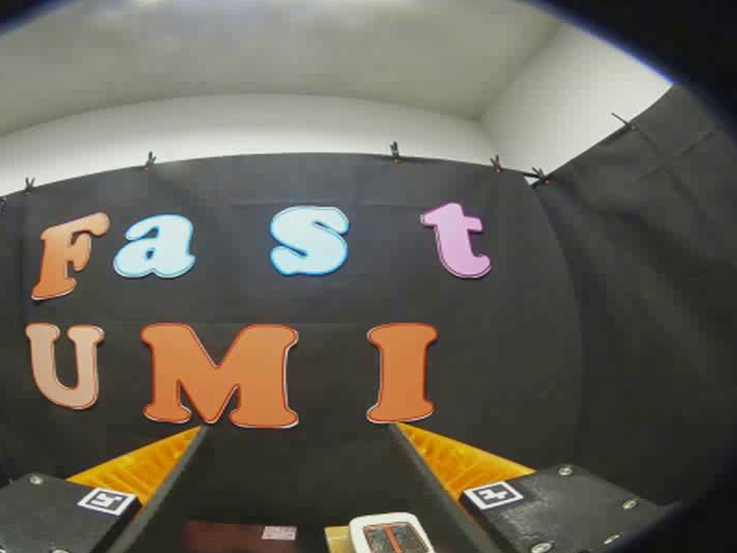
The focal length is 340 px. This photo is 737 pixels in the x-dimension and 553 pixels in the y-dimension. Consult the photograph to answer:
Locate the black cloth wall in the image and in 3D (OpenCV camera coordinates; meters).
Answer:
(561,340), at (0.537, 0.177, 0.814)

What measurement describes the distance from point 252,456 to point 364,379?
296 millimetres

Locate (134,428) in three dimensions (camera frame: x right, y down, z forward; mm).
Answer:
(-494, 374, 541)

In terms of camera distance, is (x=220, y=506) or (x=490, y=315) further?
(x=490, y=315)

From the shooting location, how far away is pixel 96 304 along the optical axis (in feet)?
2.029

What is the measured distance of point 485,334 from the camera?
29.82 inches

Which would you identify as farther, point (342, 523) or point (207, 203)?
point (207, 203)

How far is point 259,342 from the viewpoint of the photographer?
2.124ft

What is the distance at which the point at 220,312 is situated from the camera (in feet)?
2.164

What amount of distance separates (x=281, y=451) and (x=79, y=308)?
62.5 centimetres

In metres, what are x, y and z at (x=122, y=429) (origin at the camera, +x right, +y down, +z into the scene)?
(-0.529, 0.381, 0.533)

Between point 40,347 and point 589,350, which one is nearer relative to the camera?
point 40,347

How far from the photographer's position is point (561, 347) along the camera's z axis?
80.5 cm

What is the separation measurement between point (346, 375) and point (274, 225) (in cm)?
41.2

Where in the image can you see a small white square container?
[392,549]

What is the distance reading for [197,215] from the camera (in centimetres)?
74.3

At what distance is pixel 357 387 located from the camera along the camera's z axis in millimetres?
656

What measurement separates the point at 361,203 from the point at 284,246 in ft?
0.759

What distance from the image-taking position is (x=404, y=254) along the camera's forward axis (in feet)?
2.588
